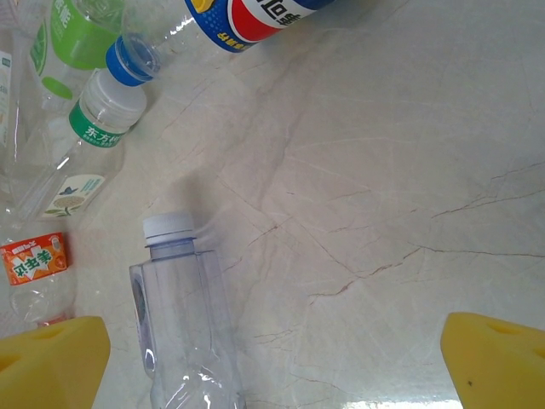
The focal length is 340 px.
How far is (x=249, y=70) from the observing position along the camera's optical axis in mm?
211

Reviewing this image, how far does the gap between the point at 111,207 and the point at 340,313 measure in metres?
0.23

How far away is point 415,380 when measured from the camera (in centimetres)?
16.0

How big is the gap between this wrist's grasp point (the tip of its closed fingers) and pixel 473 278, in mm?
101

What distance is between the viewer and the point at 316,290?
189mm

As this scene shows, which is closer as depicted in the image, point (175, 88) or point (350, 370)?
point (350, 370)

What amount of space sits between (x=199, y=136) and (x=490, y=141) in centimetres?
17.6

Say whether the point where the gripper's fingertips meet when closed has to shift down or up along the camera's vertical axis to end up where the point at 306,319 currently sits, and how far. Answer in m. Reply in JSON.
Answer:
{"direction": "down", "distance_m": 0.031}

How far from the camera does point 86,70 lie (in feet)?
0.84

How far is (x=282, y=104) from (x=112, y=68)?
0.393 feet

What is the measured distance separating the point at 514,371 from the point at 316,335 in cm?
13.3

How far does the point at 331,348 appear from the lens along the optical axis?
185 millimetres

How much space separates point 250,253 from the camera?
0.22m

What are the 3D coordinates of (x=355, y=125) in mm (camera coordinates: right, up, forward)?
(45, 41, 172)

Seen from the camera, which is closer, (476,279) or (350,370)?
(476,279)

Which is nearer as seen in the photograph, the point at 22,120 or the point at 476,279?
the point at 476,279

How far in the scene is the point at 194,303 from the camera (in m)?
0.20

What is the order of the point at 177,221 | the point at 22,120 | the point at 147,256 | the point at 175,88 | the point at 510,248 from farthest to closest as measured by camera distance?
the point at 22,120 > the point at 147,256 > the point at 175,88 > the point at 177,221 > the point at 510,248

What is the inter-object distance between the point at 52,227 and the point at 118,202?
11.7 cm

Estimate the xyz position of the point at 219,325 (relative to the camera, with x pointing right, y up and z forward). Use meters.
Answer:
(-0.031, -0.076, 0.213)

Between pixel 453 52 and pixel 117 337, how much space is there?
34.3 centimetres

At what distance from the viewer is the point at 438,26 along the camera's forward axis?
0.485 feet

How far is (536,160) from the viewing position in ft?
0.43

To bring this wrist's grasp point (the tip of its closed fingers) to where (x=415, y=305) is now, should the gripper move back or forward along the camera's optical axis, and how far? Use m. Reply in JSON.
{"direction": "forward", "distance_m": 0.065}

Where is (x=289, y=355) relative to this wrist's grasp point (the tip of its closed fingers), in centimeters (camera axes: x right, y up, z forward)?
(1.1, -5.6, 10.9)

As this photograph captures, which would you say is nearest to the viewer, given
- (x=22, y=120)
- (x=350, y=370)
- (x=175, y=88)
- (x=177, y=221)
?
(x=350, y=370)

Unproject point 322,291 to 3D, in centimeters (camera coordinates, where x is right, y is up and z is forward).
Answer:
(3.0, -4.8, 18.7)
